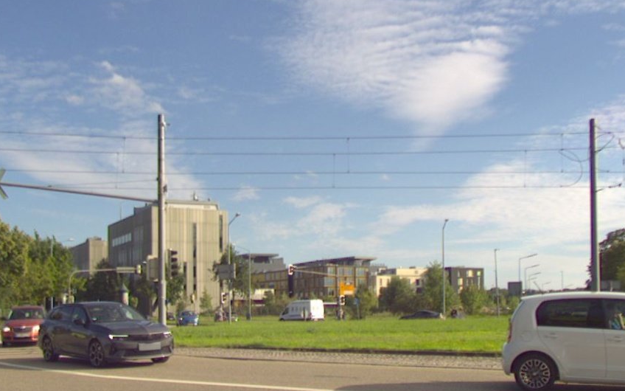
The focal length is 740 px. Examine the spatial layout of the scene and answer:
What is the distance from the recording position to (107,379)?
13.6 m

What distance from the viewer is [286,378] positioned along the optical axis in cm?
1323

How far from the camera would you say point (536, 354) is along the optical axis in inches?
427

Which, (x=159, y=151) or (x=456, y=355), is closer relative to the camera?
(x=456, y=355)

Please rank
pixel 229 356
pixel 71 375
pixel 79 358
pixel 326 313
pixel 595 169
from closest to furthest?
pixel 71 375, pixel 79 358, pixel 229 356, pixel 595 169, pixel 326 313

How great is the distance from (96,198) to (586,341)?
21.5 meters

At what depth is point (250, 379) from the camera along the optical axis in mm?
12973

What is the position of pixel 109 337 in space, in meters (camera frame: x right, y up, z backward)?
(-4.51, -3.03, -15.73)

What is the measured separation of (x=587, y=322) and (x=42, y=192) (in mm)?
21723

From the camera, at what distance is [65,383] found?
12.9m

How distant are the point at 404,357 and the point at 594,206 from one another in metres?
18.0

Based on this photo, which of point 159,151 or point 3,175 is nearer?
point 3,175

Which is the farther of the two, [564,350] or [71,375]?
[71,375]

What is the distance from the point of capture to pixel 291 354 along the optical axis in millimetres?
18543

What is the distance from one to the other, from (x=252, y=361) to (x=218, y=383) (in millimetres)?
4492

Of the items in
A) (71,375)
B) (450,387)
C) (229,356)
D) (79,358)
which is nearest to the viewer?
(450,387)

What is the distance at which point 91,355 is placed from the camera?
15.6 meters

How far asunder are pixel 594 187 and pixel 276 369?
21332 millimetres

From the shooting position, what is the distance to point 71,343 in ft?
53.6

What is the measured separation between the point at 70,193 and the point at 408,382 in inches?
756

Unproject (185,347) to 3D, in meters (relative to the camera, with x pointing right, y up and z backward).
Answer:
(-4.08, -4.72, -22.91)

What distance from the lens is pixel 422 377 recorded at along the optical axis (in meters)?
13.1

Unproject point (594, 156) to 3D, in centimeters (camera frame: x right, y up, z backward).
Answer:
(1162, 148, -3224)
